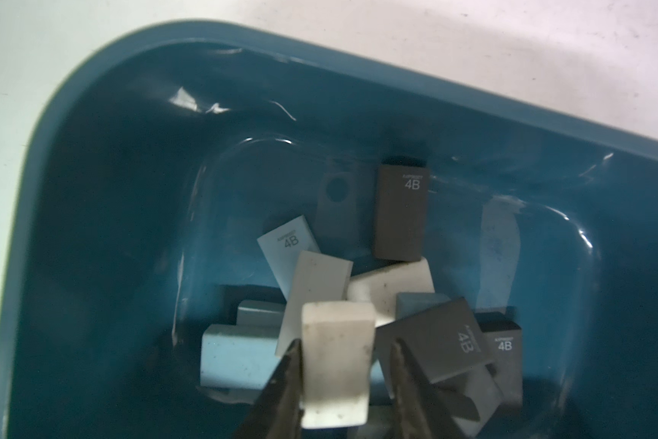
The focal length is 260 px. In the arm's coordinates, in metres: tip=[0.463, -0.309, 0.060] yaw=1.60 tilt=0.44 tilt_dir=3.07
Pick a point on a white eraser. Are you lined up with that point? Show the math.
White eraser: pixel (335, 377)
Spot straight below the gripper: (349, 352)
Offset right in the image ~ -0.006 m
Offset up in the image ~ -0.001 m
Image right, in the arm's axes = (cos(yaw), sin(yaw)) = (cos(1.60), sin(1.60)) = (-0.029, 1.000)
Image up, in the arm's axes = (-sin(yaw), cos(yaw)) = (-1.000, -0.029)
Move = offset right * image right + offset up * image up = -0.006 * (-0.029, 1.000) + (-0.001) * (-1.000, -0.029) = (0.001, -0.006) m
Goal = tip + move = (0.463, -0.309) + (0.001, -0.006) = (0.464, -0.315) m
Distance to move = sqrt(0.001**2 + (-0.006)**2) = 0.006 m
Lined up (within 0.02 m)? 0.006 < 0.02, so yes
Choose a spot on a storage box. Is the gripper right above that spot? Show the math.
Storage box: pixel (462, 97)
Spot straight below the gripper: (349, 352)
Offset right in the image ~ 0.030 m
Offset up in the image ~ 0.079 m
Image right, in the arm's axes = (cos(yaw), sin(yaw)) = (cos(1.60), sin(1.60)) = (-0.029, 1.000)
Image up, in the arm's axes = (-sin(yaw), cos(yaw)) = (-1.000, -0.029)
Move = offset right * image right + offset up * image up = 0.030 * (-0.029, 1.000) + 0.079 * (-1.000, -0.029) = (-0.080, 0.028) m
Goal = tip + move = (0.463, -0.309) + (-0.080, 0.028) = (0.383, -0.281) m
Distance to move = sqrt((-0.080)**2 + 0.028**2) = 0.085 m
Lined up (within 0.02 m)? 0.085 >= 0.02, so no
